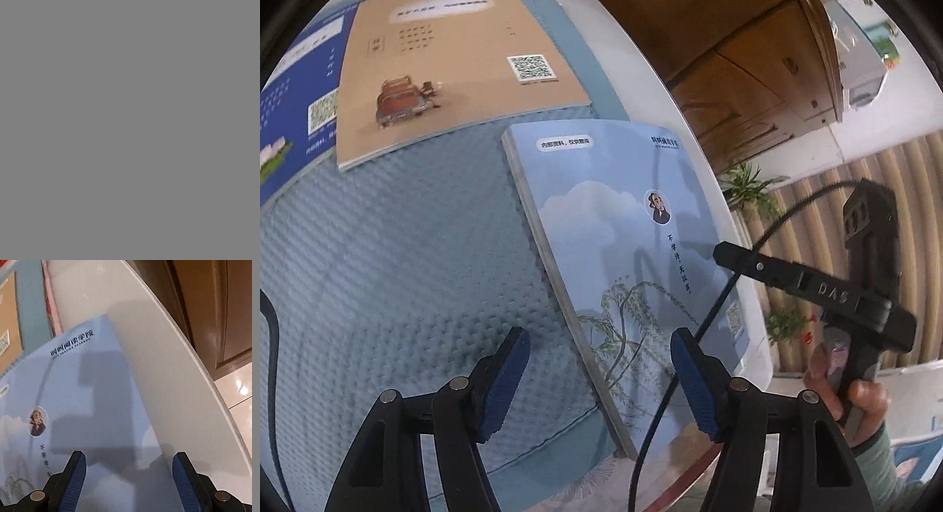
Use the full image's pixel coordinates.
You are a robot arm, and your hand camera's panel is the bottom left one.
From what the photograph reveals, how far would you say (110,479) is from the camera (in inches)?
4.89

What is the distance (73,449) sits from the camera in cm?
14.1

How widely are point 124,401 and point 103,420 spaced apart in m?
0.020

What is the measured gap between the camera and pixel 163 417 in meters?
0.130

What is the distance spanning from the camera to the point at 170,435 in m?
0.124

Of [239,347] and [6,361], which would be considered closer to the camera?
[6,361]

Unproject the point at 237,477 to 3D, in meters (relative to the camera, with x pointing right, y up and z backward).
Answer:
(0.069, -0.055, -0.102)

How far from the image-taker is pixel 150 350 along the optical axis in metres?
0.148

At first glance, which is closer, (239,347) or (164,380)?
(164,380)

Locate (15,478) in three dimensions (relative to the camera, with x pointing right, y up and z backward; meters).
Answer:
(-0.107, -0.086, -0.159)

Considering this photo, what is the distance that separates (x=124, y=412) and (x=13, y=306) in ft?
0.771

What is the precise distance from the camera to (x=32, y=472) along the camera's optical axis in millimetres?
152

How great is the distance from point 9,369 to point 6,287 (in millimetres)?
198

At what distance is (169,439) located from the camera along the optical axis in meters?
0.124

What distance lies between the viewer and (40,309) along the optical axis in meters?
0.206

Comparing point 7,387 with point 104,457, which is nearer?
point 104,457

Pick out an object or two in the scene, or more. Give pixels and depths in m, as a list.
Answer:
- white worktop (151, 310): 0.158 m

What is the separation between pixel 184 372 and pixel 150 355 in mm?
28
